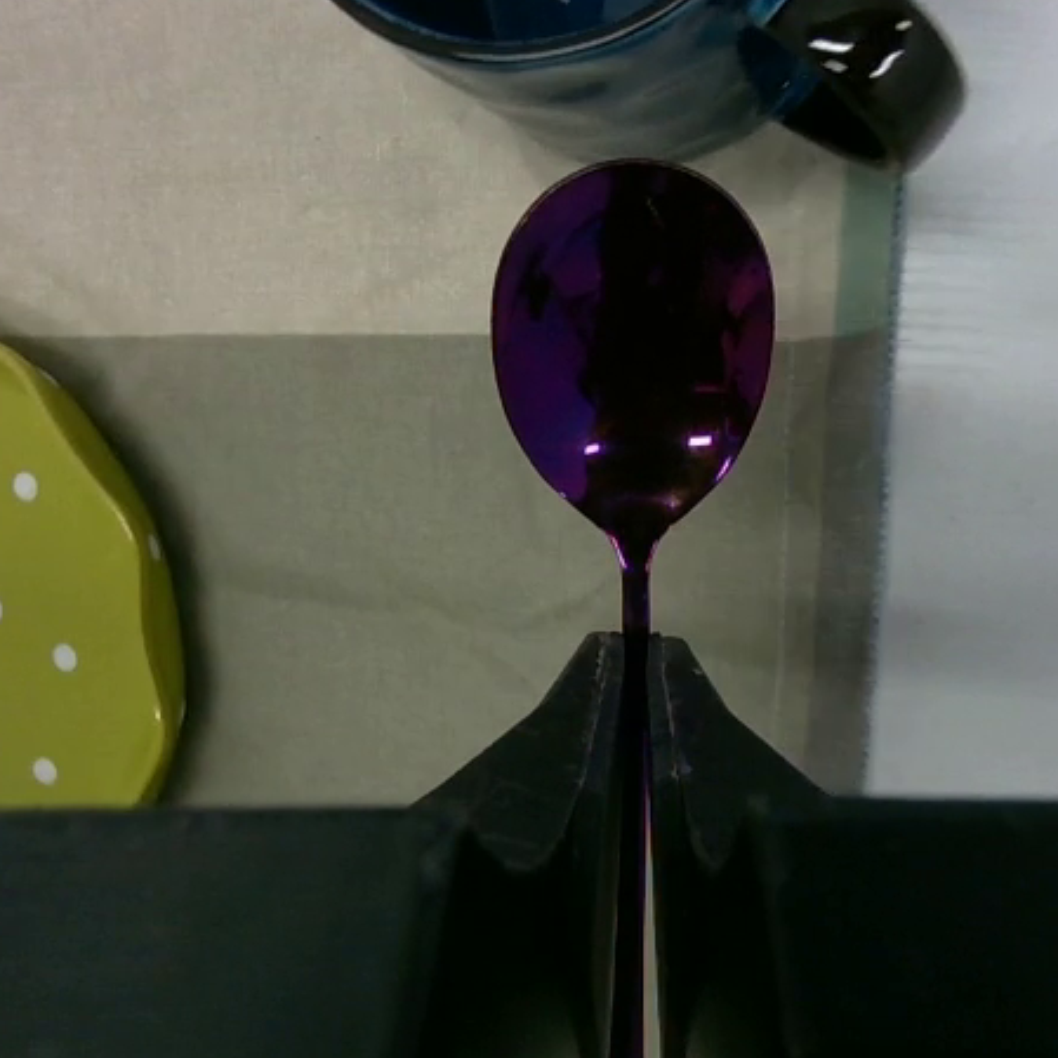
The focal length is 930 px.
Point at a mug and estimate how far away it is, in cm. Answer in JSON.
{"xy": [613, 60], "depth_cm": 13.2}
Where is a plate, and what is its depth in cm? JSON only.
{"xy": [34, 611], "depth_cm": 24.6}
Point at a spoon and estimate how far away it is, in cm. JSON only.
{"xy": [635, 293], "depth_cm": 11.9}
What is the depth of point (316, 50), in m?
0.21
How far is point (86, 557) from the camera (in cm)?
23.9
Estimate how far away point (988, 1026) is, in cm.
2.9
